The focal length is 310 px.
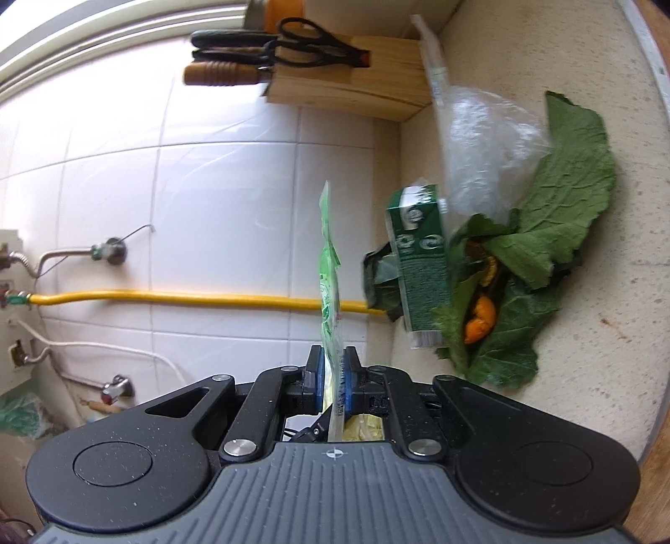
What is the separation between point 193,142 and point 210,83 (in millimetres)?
212

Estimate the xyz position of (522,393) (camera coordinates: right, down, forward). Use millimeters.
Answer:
(131, 77, 185)

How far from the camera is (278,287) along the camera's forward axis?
50.0 cm

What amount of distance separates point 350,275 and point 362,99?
27.1cm

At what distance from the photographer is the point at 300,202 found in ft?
1.609

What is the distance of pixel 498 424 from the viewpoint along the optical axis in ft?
0.197

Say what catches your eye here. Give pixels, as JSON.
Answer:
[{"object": "green plastic wrapper", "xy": [329, 268]}]

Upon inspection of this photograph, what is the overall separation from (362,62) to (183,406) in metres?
0.375

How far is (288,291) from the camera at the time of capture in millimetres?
502

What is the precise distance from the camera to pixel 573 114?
0.379ft

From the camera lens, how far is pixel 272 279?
498mm

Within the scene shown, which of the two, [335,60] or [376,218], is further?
[376,218]

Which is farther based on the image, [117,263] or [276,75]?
[117,263]

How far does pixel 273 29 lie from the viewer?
0.281 m

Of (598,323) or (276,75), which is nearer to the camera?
(598,323)

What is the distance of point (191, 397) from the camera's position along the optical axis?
75 millimetres

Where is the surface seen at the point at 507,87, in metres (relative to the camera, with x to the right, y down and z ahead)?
(0.137, -0.160, 0.188)

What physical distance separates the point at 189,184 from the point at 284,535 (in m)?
0.537
